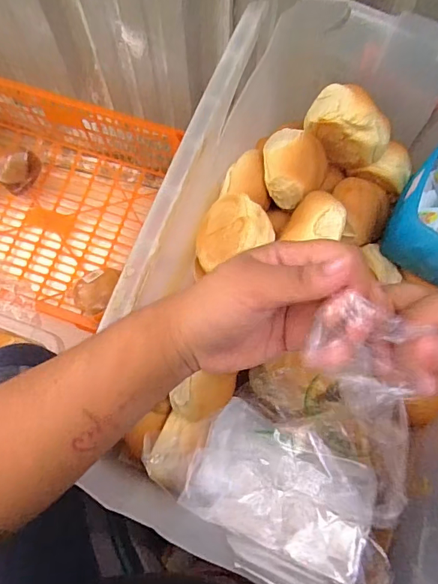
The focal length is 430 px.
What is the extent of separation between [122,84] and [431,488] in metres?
0.700

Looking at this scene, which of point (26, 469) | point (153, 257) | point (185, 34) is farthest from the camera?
point (185, 34)

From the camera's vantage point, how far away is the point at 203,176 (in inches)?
15.26

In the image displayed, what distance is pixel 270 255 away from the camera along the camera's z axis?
22.6 centimetres

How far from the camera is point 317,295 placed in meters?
0.206

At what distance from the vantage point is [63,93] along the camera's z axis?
75.8 cm

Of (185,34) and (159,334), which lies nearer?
(159,334)

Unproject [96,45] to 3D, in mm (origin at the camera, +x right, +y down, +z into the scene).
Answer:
(-184, -370, 651)

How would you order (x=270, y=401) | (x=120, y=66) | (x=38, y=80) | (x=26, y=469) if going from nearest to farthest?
1. (x=26, y=469)
2. (x=270, y=401)
3. (x=120, y=66)
4. (x=38, y=80)

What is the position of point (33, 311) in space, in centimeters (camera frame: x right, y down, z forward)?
(-24.4, 2.6, 57.0)

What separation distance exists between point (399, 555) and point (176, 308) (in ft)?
0.956

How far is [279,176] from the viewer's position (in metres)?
0.407

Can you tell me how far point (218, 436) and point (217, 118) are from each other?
28.3cm

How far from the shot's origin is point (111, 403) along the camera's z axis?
0.780ft

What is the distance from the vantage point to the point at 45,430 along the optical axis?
23.0 centimetres

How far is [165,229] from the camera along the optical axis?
0.336 metres

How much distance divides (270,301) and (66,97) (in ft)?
2.278

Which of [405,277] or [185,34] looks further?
[185,34]

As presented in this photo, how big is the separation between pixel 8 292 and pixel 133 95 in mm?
393

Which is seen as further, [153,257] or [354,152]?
[354,152]

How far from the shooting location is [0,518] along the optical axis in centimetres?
23.1

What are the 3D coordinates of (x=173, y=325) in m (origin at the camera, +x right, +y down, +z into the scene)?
(-0.025, 0.018, 0.236)

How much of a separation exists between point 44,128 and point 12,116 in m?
0.072
